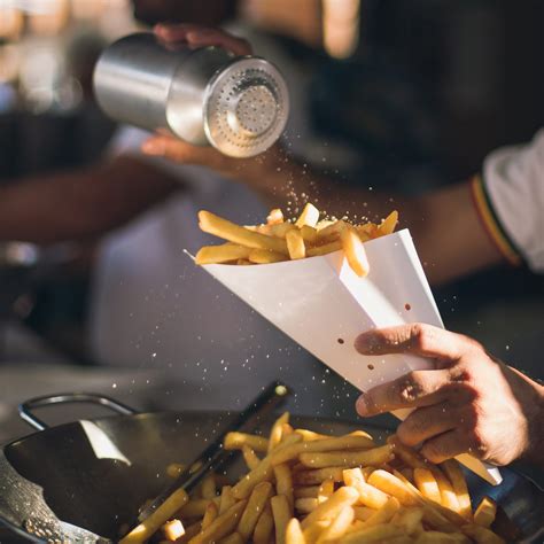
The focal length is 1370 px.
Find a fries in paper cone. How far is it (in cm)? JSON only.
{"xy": [331, 289], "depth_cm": 88.2}
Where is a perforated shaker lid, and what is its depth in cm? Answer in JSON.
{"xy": [246, 108], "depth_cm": 106.5}
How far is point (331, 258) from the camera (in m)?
0.873
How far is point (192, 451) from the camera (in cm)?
100.4
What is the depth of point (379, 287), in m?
0.890
